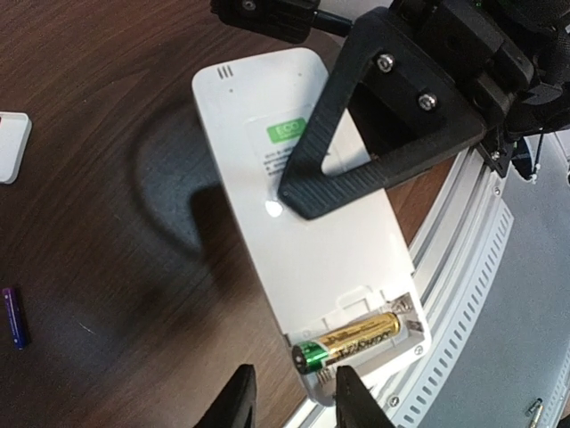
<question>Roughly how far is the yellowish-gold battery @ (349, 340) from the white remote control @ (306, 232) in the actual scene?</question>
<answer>The distance separating the yellowish-gold battery @ (349, 340) and the white remote control @ (306, 232) is roughly 3.9 centimetres.</answer>
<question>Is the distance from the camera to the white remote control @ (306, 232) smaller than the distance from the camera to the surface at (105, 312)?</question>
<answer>Yes</answer>
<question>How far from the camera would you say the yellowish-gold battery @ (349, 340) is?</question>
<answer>The camera is separated from the yellowish-gold battery @ (349, 340) by 9.4 centimetres.</answer>
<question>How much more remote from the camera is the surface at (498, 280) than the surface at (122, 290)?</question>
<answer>Depth-wise, the surface at (498, 280) exceeds the surface at (122, 290) by 12.3 centimetres.</answer>
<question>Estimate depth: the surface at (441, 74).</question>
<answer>From where the picture was taken, the surface at (441, 74) is about 9.4 centimetres away.</answer>
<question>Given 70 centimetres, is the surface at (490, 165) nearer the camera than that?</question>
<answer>Yes</answer>
